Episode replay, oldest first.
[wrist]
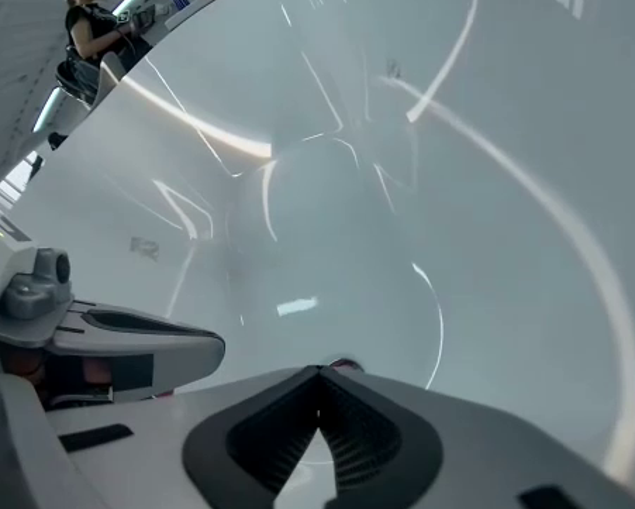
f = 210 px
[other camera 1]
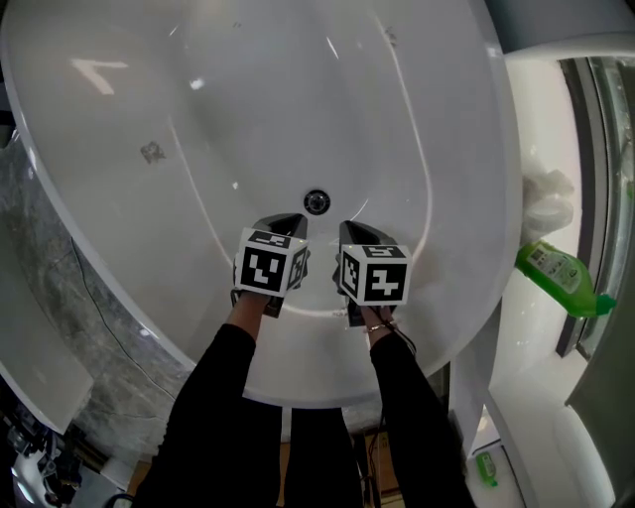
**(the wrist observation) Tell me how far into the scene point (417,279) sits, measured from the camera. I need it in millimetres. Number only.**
289

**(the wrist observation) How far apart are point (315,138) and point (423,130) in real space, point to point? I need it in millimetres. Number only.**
392

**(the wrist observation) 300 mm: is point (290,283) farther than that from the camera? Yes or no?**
Yes

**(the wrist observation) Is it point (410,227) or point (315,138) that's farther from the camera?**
point (315,138)

